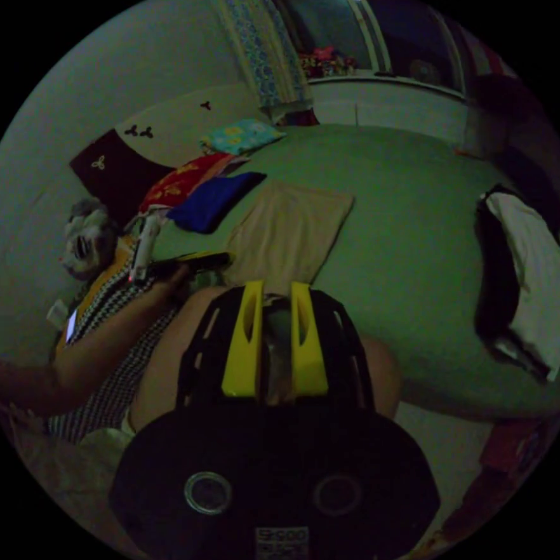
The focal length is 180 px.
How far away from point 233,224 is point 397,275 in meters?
0.435

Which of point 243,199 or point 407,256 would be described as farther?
point 243,199

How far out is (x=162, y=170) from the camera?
2.684 ft

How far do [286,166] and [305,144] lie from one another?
1.181ft

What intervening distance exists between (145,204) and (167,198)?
0.173 meters

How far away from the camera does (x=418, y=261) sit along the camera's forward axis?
0.272 m

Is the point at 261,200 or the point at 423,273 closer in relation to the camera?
the point at 423,273

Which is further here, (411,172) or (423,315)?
(411,172)

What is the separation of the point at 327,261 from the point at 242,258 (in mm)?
188

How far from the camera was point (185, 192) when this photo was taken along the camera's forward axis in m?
0.715

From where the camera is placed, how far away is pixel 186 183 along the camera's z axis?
72.5cm

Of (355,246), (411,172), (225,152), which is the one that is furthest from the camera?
(225,152)

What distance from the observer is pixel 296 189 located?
50.3cm

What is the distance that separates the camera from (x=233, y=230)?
1.493 feet

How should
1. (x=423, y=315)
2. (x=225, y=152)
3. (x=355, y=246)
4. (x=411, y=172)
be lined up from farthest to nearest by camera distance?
(x=225, y=152), (x=411, y=172), (x=355, y=246), (x=423, y=315)

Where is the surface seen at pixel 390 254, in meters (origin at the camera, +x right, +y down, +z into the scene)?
(0.208, -0.051, 0.299)

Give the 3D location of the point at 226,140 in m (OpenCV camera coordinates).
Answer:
(-0.325, -0.868, 0.891)

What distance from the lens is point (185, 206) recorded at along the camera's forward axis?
0.577m

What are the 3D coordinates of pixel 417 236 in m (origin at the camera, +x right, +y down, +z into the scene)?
(0.287, -0.096, 0.303)

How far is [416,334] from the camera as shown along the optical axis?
21.1 centimetres

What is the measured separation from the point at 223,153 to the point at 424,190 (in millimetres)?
982

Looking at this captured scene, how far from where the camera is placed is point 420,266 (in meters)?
0.265

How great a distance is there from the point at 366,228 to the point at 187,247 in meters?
0.515
